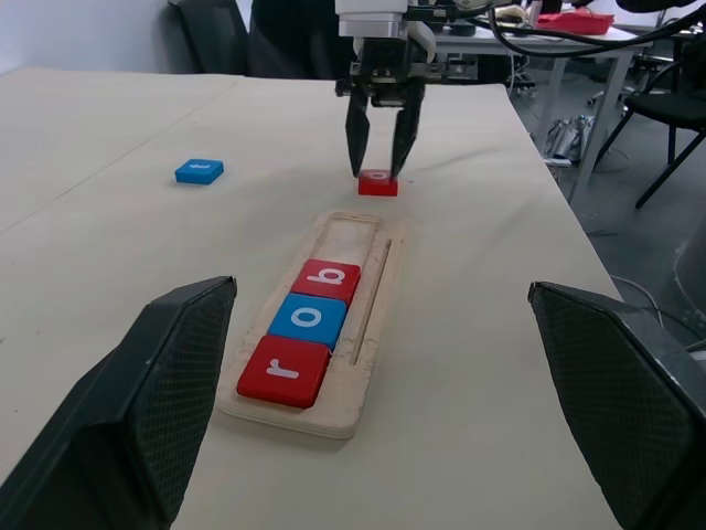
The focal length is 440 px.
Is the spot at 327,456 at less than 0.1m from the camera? nope
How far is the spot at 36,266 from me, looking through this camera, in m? Roughly 0.265m from the viewpoint.
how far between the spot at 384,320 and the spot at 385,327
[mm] roughly 5mm
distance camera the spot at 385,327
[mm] It's 223mm away.
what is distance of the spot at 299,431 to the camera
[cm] About 17.3cm.
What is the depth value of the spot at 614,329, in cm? Roughly 7.0cm.
